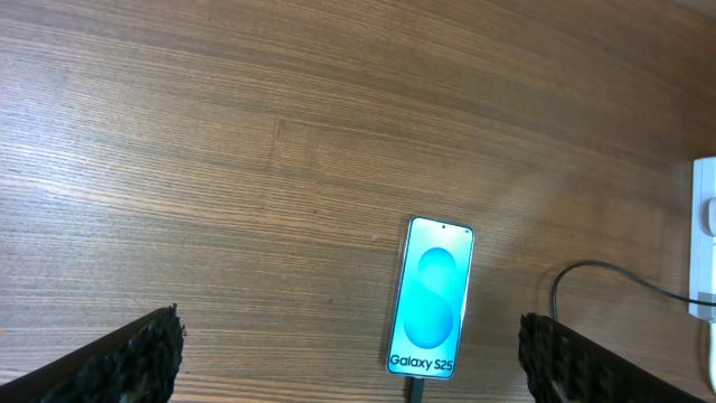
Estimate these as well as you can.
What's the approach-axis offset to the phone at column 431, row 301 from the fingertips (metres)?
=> 0.20 m
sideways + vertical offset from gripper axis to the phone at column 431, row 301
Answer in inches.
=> 3 in to the right and 6 in down
